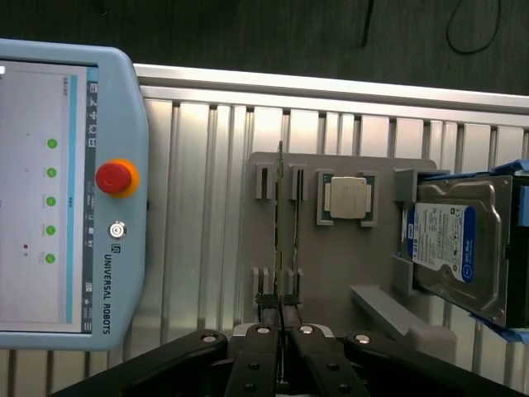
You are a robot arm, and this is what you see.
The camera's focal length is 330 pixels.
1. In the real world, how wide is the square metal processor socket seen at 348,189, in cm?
3.8 cm or so.
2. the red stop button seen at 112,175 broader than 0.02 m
yes
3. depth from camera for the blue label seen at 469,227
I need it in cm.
Roughly 24.6 cm from the viewpoint.
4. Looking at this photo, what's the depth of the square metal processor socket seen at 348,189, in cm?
34.0 cm.
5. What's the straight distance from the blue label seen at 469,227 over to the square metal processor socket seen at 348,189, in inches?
Roughly 4.7 in in a straight line.
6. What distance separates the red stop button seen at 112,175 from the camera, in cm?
About 29.1 cm from the camera.
